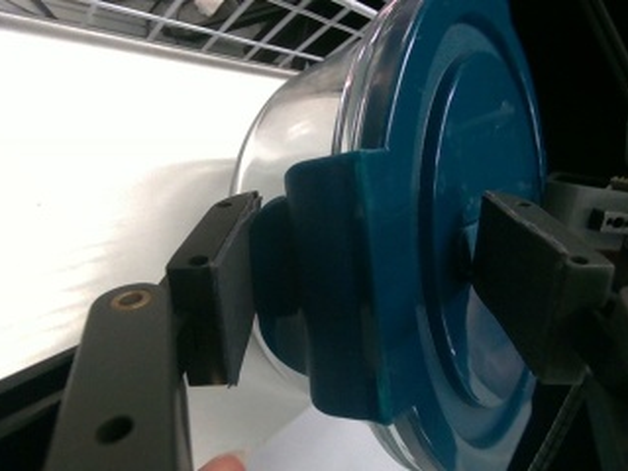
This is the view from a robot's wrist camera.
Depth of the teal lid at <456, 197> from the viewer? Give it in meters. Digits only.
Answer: 0.108
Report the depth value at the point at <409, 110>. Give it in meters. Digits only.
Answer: 0.088
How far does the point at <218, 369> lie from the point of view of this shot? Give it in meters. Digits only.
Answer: 0.080
